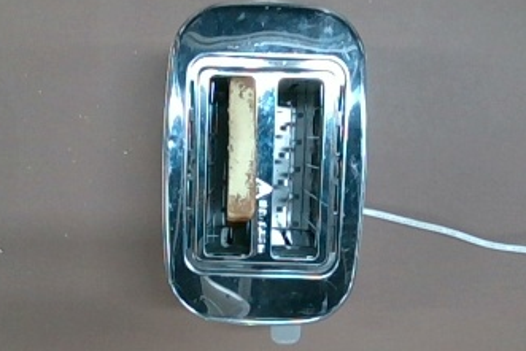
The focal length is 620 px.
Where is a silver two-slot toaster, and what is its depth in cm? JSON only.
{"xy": [263, 138], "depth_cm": 47.2}
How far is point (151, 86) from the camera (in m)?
0.64
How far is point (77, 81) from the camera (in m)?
0.64
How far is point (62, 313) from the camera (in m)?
0.67
